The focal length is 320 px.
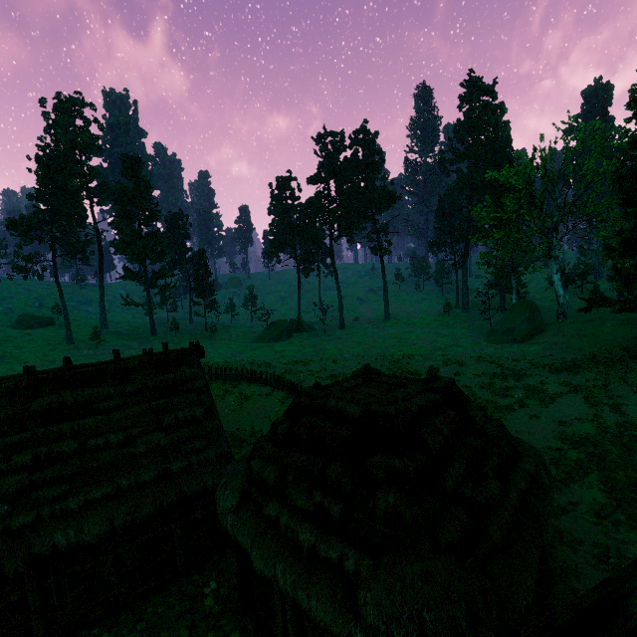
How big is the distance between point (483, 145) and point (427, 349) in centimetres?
3945

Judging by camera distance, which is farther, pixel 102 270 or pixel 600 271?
pixel 600 271

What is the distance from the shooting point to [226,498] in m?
8.21

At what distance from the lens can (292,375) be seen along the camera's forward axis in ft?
98.6

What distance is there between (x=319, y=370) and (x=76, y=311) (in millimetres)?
66279

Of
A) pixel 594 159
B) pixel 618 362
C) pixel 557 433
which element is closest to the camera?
pixel 557 433

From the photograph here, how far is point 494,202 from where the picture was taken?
54.1 m

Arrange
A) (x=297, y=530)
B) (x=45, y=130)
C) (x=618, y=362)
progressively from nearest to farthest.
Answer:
(x=297, y=530)
(x=618, y=362)
(x=45, y=130)

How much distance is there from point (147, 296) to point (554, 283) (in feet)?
212

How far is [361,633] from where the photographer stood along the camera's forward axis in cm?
502

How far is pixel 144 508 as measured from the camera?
35.2ft

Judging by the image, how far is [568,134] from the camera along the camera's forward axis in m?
35.6

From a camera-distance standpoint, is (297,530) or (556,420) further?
(556,420)

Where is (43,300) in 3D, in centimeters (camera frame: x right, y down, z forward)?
(-6216, -416, 7194)

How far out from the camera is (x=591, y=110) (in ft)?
225

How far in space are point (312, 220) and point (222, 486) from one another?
190 feet

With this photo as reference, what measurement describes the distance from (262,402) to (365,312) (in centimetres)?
5084

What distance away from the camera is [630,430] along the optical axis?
16.7 metres

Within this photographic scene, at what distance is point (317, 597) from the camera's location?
18.6 feet

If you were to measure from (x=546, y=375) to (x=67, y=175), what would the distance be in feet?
237

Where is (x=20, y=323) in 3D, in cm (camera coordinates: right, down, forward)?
(-5332, 98, 5697)

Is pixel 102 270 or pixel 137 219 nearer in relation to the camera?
pixel 137 219

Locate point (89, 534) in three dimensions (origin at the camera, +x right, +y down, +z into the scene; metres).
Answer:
(-7.12, 6.72, 9.88)
